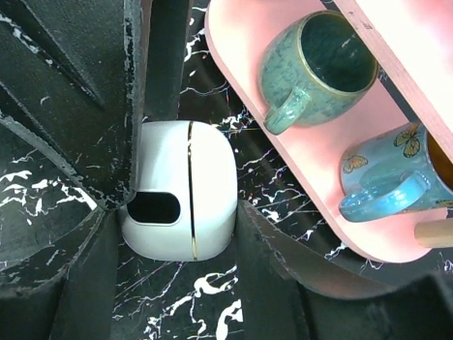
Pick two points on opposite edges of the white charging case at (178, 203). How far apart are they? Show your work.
Actual span ≈ 5.3 cm
Endpoints: (178, 121), (178, 261)
Apparent span = 261 − 121 = 140 px
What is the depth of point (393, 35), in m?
0.267
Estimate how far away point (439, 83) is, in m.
0.267
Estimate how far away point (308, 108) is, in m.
0.364
